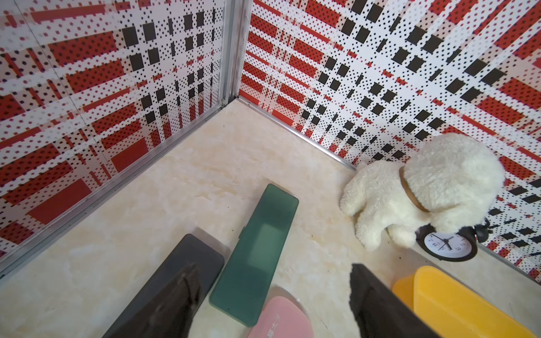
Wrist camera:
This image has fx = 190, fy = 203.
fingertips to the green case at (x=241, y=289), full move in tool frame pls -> Shift 4.4 centimeters left, 16.8 centimeters down and 9.8 centimeters forward.
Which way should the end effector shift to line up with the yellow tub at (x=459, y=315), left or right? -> Looks like right.
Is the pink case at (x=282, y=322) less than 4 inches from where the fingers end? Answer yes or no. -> No.
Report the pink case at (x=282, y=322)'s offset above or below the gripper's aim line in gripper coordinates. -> The gripper's vertical error to the pink case at (x=282, y=322), expressed in its own frame, is 20.5 centimeters down.
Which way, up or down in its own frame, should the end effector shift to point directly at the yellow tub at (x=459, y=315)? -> In gripper coordinates, pointing straight at the yellow tub at (x=459, y=315) requires the gripper to move down.
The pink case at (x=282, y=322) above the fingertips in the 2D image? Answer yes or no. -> No.
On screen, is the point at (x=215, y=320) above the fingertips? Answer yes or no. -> No.
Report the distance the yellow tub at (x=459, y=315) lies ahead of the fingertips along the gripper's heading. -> I'd say 12.5 centimeters.
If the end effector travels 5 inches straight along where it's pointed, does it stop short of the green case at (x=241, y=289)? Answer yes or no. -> No.
